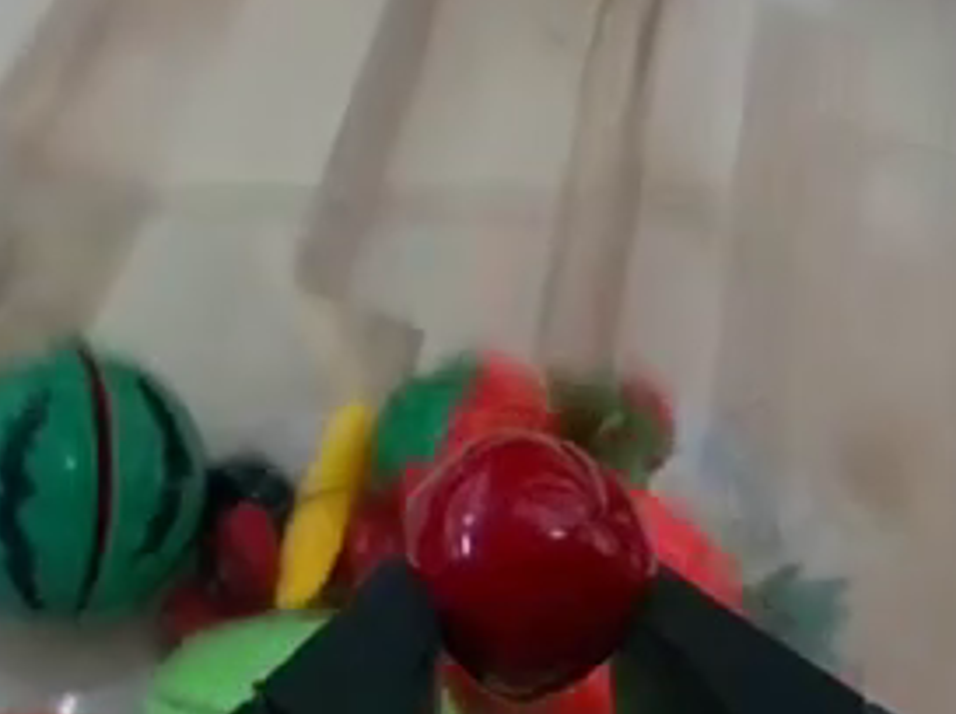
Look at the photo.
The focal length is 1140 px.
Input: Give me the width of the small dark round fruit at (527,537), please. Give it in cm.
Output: 1.9
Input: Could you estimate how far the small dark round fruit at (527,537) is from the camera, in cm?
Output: 9.4
